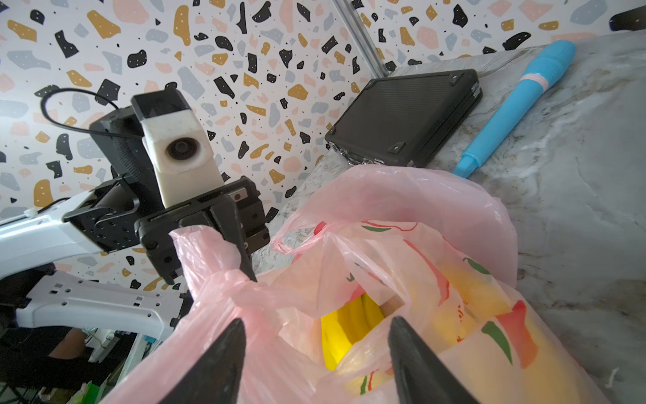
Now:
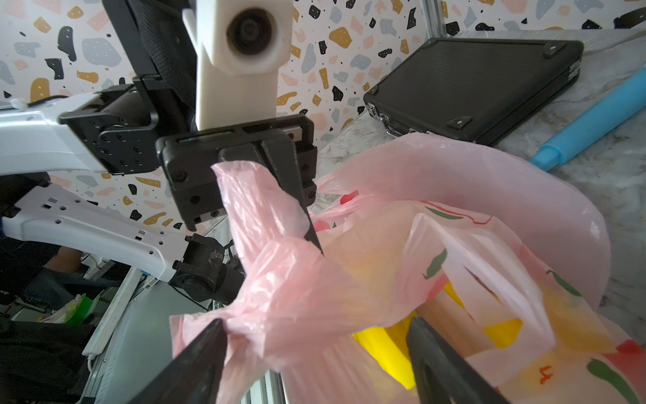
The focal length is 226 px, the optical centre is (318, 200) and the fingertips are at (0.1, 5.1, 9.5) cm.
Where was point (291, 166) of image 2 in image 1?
[232, 221]
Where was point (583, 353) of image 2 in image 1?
[485, 319]
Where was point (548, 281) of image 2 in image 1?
[464, 266]
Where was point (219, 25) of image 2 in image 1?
[158, 151]
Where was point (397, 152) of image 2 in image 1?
[344, 184]
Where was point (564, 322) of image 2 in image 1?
[477, 297]
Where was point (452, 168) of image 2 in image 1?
[390, 188]
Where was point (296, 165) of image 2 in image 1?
[237, 219]
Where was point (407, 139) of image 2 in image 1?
[350, 172]
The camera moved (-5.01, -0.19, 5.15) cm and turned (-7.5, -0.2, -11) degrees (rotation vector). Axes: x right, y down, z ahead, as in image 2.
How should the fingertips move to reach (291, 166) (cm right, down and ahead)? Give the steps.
In image 1: (232, 221)
Lens distortion: small
Corrected for the turn = (232, 221) rotated by (7.5, 0.2, 11) degrees = (233, 175)
Disparity in x = 233 - 291 = -58 px
Pixels from centre = 233 - 318 = -85 px
Depth = (focal length * move right - pixels from centre * move ahead) / disparity = (226 * (-5.01) - (-85) * 5.15) / (-58) = (-1132.26 - (-437.75)) / (-58) = -694.51 / (-58) = 12.0 cm
Right of the camera = (x - centre x) * depth / focal length = (291 - 318) * 12.0 / 226 = -1.4 cm
Down from the camera = (y - centre y) * depth / focal length = (166 - 200) * 12.0 / 226 = -1.8 cm
Offset = (right, down, depth) - fingertips = (-1.4, -1.8, 12.0) - (0.1, 5.1, 9.5) = (-1.5, -6.9, 2.5) cm
Between the fingers? no
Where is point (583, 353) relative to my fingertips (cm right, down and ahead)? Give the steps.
In image 1: (485, 319)
Lens distortion: small
Corrected for the turn = (485, 319) rotated by (7.5, 0.2, 11) degrees = (454, 311)
Disparity in x = 454 - 583 = -129 px
Pixels from centre = 454 - 318 = 136 px
Depth = (focal length * move right - pixels from centre * move ahead) / disparity = (226 * (-5.01) - 136 * 5.15) / (-129) = (-1132.26 - 700.4) / (-129) = -1832.66 / (-129) = 14.2 cm
Right of the camera ~ 16.7 cm
Down from the camera ~ 9.0 cm
Offset = (right, down, depth) - fingertips = (16.7, 9.0, 14.2) - (0.1, 5.1, 9.5) = (16.6, 3.9, 4.7) cm
Between the fingers? no
